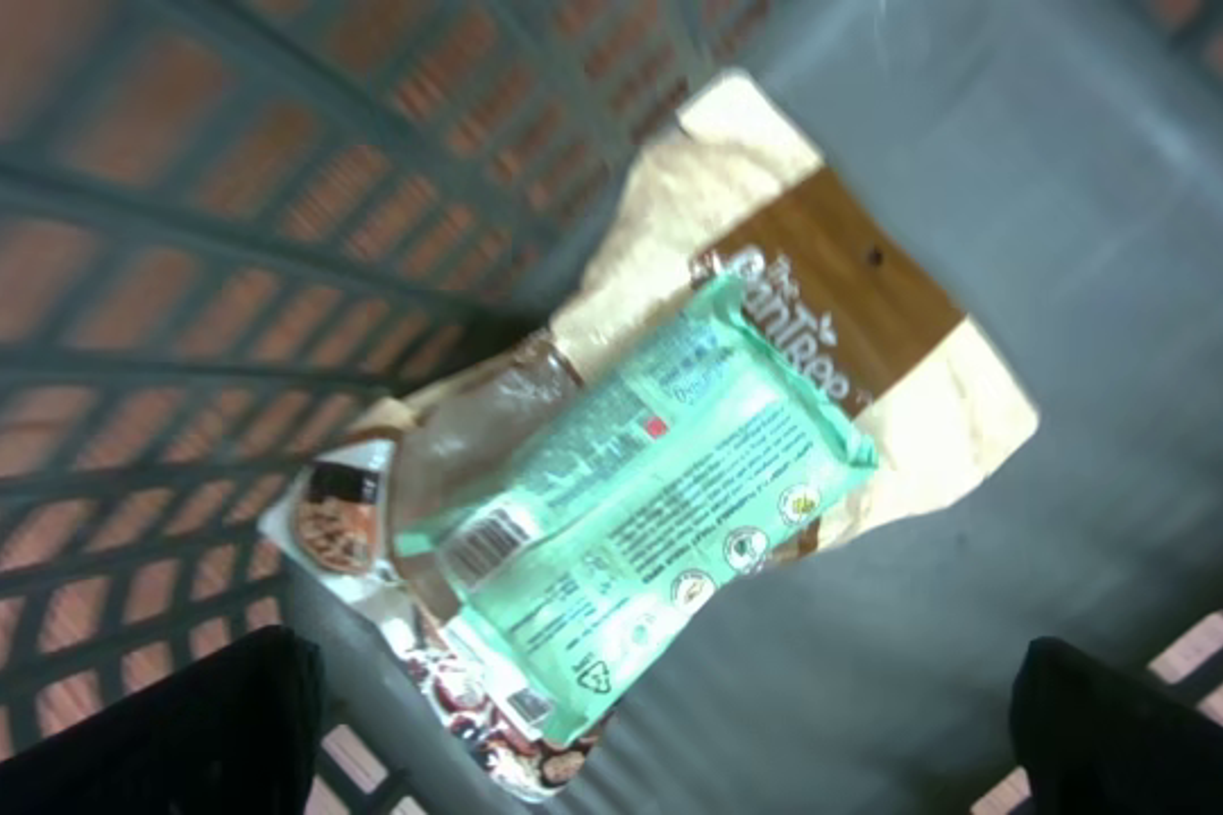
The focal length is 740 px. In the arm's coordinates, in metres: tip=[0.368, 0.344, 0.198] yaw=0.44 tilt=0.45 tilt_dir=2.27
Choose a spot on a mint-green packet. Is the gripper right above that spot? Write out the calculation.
Mint-green packet: pixel (637, 510)
Spot straight below the gripper: (706, 521)
Error right in the picture ≈ -0.020 m
Error up in the picture ≈ 0.003 m
Picture right, in the arm's axes = (cos(yaw), sin(yaw)) = (cos(0.44), sin(0.44)) = (0.905, 0.426)
Picture up, in the arm's axes = (-sin(yaw), cos(yaw)) = (-0.426, 0.905)
Move = error right × picture right + error up × picture up = -0.020 × (0.905, 0.426) + 0.003 × (-0.426, 0.905) = (-0.019, -0.006) m
New position = tip + move = (0.368, 0.344) + (-0.019, -0.006) = (0.349, 0.338) m
Distance to move = √((-0.019)² + (-0.006)²) = 0.01992 m
Lined up (within 0.02 m)? 0.01992 < 0.02, so yes
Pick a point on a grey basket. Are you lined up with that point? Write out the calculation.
Grey basket: pixel (1158, 295)
Spot straight below the gripper: (706, 521)
Error right in the picture ≈ 0.144 m
Error up in the picture ≈ 0.068 m
Picture right, in the arm's axes = (cos(yaw), sin(yaw)) = (cos(0.44), sin(0.44)) = (0.905, 0.426)
Picture up, in the arm's axes = (-sin(yaw), cos(yaw)) = (-0.426, 0.905)
Move = error right × picture right + error up × picture up = 0.144 × (0.905, 0.426) + 0.068 × (-0.426, 0.905) = (0.101, 0.123) m
New position = tip + move = (0.368, 0.344) + (0.101, 0.123) = (0.469, 0.467) m
Distance to move = √(0.101² + 0.123²) = 0.159 m
Lined up (within 0.02 m)? 0.159 ≥ 0.02, so no
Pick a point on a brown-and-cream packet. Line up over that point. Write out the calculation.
Brown-and-cream packet: pixel (884, 318)
Spot straight below the gripper: (706, 521)
Error right in the picture ≈ 0.053 m
Error up in the picture ≈ 0.059 m
Picture right, in the arm's axes = (cos(yaw), sin(yaw)) = (cos(0.44), sin(0.44)) = (0.905, 0.426)
Picture up, in the arm's axes = (-sin(yaw), cos(yaw)) = (-0.426, 0.905)
Move = error right × picture right + error up × picture up = 0.053 × (0.905, 0.426) + 0.059 × (-0.426, 0.905) = (0.023, 0.076) m
New position = tip + move = (0.368, 0.344) + (0.023, 0.076) = (0.391, 0.420) m
Distance to move = √(0.023² + 0.076²) = 0.079 m
Already lined up (within 0.02 m)? 0.079 ≥ 0.02, so no
